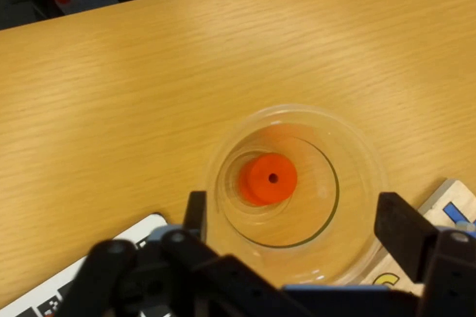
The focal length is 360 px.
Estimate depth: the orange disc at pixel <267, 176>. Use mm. 260 mm
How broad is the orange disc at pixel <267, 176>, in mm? 45 mm
